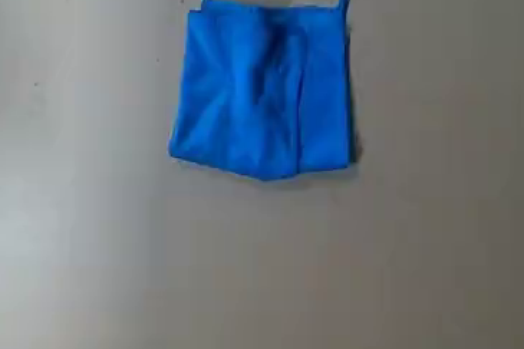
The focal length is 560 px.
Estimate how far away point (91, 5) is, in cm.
49.8
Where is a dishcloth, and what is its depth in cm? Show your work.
Pixel: (262, 86)
Opposite edges: (181, 69), (349, 66)
Size in pixels = sqrt((349 - 181)^2 + (69 - 66)^2) = 168 px
Real size: about 15.1 cm
Distance = focal length * real size / size in pixels = 560 * 15.1 / 168 = 50.3 cm
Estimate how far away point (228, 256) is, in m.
0.542
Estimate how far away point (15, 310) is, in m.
0.554
